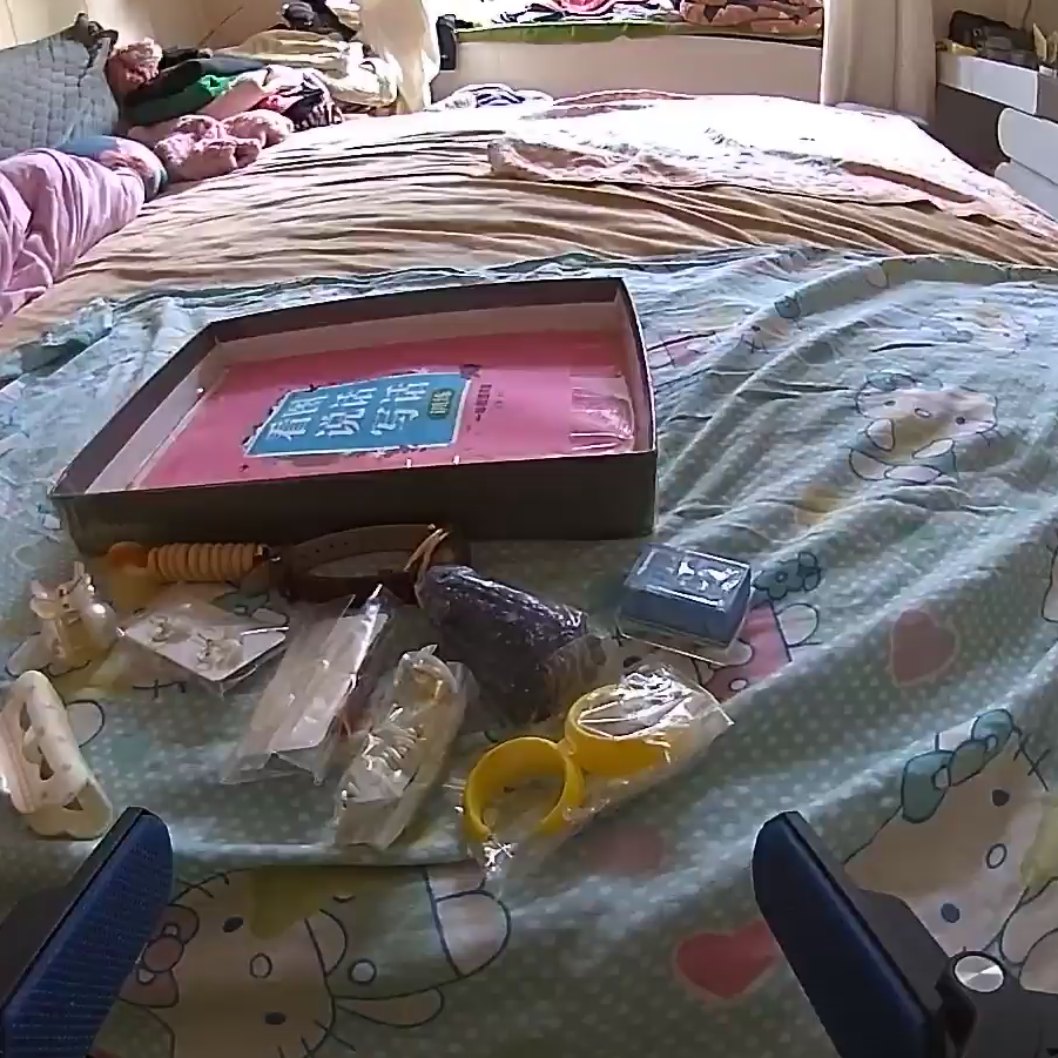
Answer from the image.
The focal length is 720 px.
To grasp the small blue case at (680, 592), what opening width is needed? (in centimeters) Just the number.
4
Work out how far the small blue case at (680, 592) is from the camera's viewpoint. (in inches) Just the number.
10
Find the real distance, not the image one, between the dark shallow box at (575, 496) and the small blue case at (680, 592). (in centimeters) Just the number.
7
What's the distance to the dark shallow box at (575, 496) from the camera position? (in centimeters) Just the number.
29
